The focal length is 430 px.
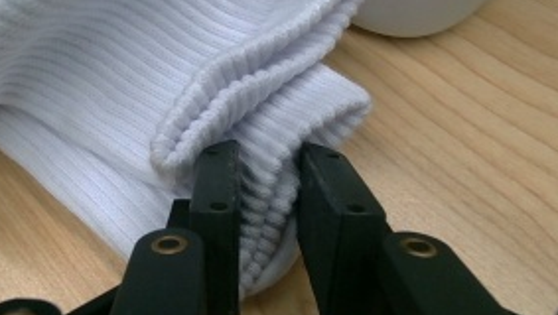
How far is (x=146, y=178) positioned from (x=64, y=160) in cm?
2.1

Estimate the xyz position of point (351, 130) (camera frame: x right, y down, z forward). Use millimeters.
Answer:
(20, -7, 125)

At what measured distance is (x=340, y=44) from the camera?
0.147 meters

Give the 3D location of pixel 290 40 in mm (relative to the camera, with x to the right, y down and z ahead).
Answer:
(3, -28, 103)

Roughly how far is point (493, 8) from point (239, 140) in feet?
0.364

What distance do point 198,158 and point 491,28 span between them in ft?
0.379

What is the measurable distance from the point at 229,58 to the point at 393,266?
57 mm

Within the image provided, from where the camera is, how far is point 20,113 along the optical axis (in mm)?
103

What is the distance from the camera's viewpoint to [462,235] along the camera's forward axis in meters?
0.120

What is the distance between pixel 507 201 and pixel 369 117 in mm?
44

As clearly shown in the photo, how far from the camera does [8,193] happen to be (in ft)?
0.384

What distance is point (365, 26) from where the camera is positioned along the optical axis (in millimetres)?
142

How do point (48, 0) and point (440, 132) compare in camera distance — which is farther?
point (440, 132)

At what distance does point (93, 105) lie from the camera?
98mm

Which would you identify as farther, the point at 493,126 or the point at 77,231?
the point at 493,126

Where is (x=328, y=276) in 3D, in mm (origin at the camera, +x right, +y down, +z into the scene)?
(8, 21, 77)

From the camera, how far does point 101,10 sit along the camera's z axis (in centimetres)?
9.3

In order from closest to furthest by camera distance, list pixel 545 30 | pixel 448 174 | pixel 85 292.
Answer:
1. pixel 85 292
2. pixel 448 174
3. pixel 545 30

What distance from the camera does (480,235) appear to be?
121 millimetres

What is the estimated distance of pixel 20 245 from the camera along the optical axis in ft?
0.364

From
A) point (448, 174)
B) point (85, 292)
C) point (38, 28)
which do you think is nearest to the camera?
point (38, 28)

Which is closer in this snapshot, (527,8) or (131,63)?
(131,63)

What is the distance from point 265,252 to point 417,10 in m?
0.087
